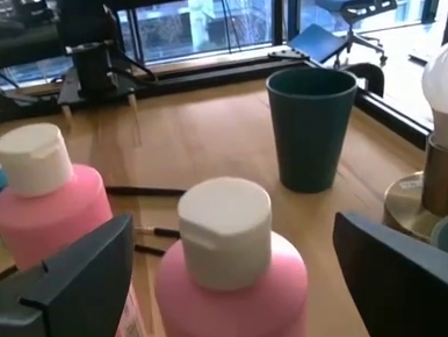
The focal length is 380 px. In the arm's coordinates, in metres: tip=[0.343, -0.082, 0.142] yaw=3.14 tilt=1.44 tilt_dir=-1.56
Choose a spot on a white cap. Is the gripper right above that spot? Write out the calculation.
White cap: at (225, 203)
Spot straight below the gripper: (242, 224)
Gap right in the picture ≈ -0.004 m
Gap up in the picture ≈ -0.002 m
Picture right, in the arm's axes = (cos(yaw), sin(yaw)) = (cos(3.14), sin(3.14)) = (-1.000, 0.002)
Picture up, in the arm's axes = (-sin(yaw), cos(yaw)) = (-0.002, -1.000)
Move = gap right · picture right + gap up · picture up = -0.004 · (-1.000, 0.002) + (-0.002) · (-0.002, -1.000) = (0.004, 0.002) m
Target = tip + move = (0.343, -0.082) + (0.004, 0.002) = (0.347, -0.080) m
Distance to move = √(0.004² + 0.002²) = 0.004 m
Lined up (within 0.02 m)? 0.004 < 0.02, so yes
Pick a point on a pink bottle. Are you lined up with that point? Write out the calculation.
Pink bottle: at (230, 285)
Spot straight below the gripper: (242, 224)
Gap right in the picture ≈ -0.005 m
Gap up in the picture ≈ -0.013 m
Picture right, in the arm's axes = (cos(yaw), sin(yaw)) = (cos(3.14), sin(3.14)) = (-1.000, 0.002)
Picture up, in the arm's axes = (-sin(yaw), cos(yaw)) = (-0.002, -1.000)
Move = gap right · picture right + gap up · picture up = -0.005 · (-1.000, 0.002) + (-0.013) · (-0.002, -1.000) = (0.005, 0.013) m
Target = tip + move = (0.343, -0.082) + (0.005, 0.013) = (0.348, -0.069) m
Distance to move = √(0.005² + 0.013²) = 0.014 m
Lined up (within 0.02 m)? 0.014 < 0.02, so yes
